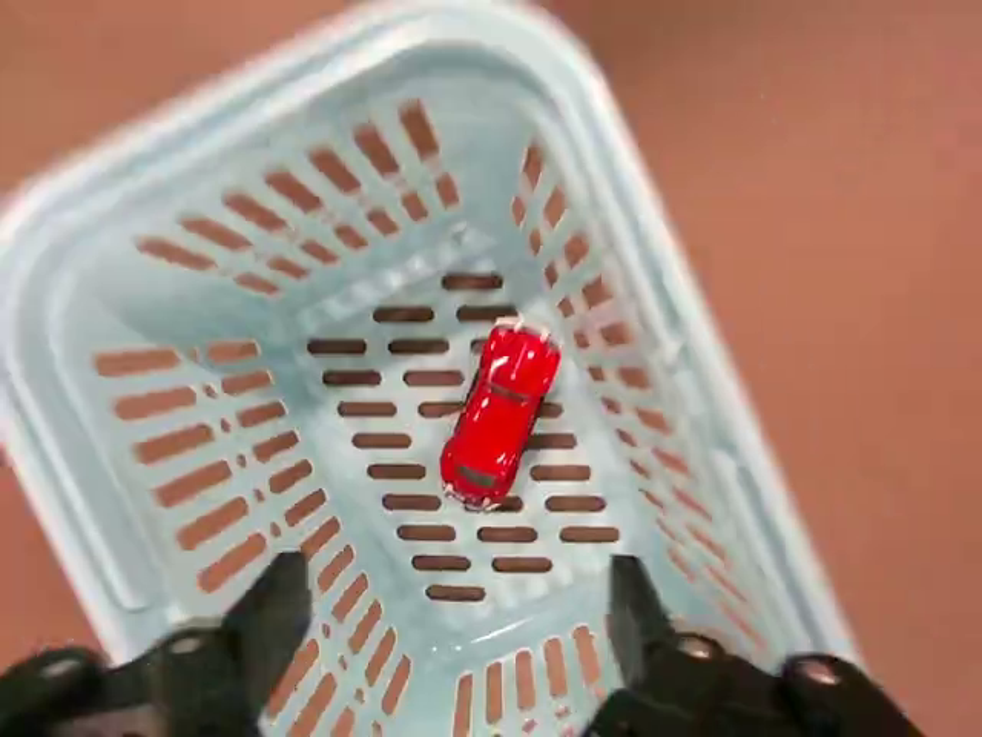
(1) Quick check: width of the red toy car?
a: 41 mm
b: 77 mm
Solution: a
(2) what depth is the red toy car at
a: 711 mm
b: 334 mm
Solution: b
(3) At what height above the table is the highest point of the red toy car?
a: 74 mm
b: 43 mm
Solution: b
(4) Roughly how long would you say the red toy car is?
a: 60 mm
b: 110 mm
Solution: b
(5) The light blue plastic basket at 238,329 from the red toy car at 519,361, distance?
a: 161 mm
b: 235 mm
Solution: a
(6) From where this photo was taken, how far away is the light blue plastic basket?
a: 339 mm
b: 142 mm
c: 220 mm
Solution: a
